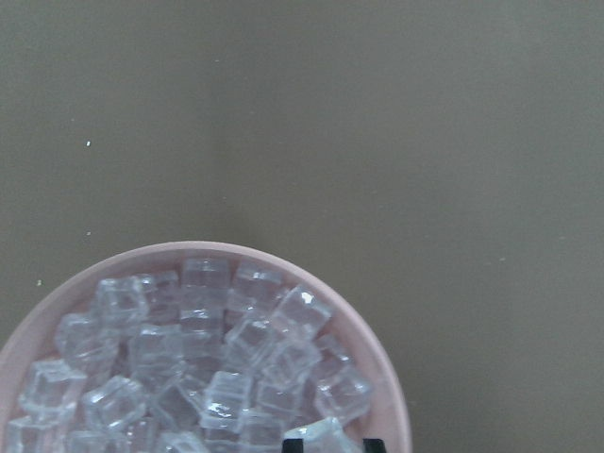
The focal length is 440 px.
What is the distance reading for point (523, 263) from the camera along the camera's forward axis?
0.325m

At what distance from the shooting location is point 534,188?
328 mm

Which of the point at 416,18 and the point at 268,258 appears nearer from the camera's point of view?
the point at 268,258

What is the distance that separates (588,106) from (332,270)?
0.763 ft

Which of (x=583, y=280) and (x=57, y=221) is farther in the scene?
(x=583, y=280)

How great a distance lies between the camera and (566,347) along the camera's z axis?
322 millimetres

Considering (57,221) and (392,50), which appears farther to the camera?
(392,50)

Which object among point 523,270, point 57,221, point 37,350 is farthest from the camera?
point 523,270

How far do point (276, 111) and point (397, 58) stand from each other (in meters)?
0.101

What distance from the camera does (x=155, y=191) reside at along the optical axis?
31.2 centimetres

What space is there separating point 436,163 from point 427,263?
76 mm

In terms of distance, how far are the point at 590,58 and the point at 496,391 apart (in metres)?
0.263

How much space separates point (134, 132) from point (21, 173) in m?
0.081

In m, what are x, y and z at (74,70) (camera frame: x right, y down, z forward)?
(-0.161, -0.112, 0.308)

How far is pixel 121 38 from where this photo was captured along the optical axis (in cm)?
31.2

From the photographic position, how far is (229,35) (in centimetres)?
32.0

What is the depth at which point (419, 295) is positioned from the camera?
1.066 ft

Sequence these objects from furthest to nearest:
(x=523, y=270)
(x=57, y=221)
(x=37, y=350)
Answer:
(x=523, y=270) → (x=57, y=221) → (x=37, y=350)

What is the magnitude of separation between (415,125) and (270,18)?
13.4 cm

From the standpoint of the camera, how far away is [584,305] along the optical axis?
0.324 metres

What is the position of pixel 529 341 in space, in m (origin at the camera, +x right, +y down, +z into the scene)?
(0.167, 0.082, 0.322)

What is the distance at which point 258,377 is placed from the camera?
0.245 meters

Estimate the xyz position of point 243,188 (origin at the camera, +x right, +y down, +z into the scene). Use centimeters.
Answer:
(-4.3, -3.0, 32.0)
